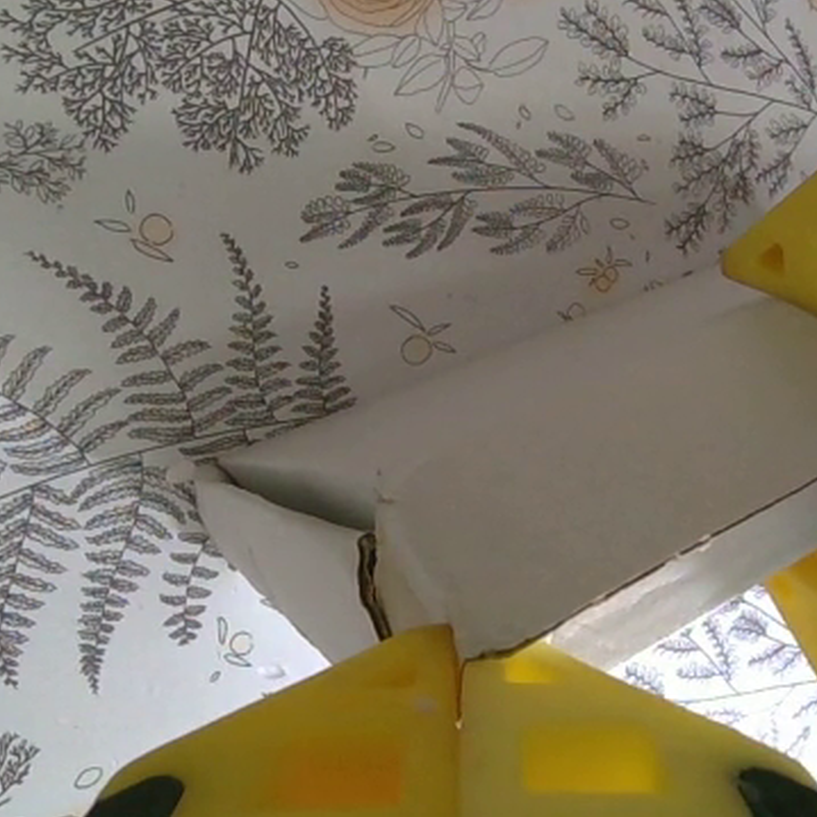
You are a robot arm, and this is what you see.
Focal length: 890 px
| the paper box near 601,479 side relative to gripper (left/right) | Right. |
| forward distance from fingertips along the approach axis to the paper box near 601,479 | 0.5in. |
